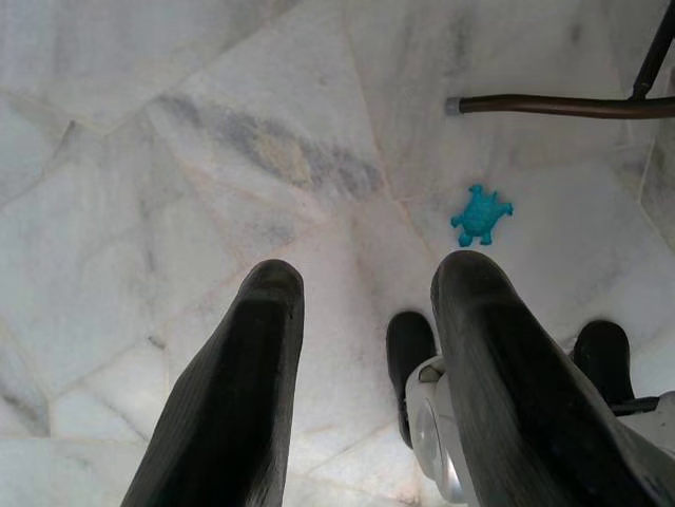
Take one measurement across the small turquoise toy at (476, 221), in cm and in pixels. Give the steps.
Physical size ≈ 9.0 cm
Endpoints: (460, 244), (497, 193)
Apparent size = √((497 − 460)² + (244 − 193)²) = 63 px
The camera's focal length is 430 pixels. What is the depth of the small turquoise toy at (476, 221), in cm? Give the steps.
Distance from the camera = focal length × physical size ÷ apparent size = 430 × 9.0 ÷ 63 = 61.4 cm
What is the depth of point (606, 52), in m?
0.612
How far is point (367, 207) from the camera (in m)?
0.631
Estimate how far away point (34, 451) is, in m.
0.667
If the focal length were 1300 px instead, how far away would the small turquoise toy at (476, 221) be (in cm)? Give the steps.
Distance from the camera = focal length × physical size ÷ apparent size = 1300 × 9.0 ÷ 63 = 185.7 cm
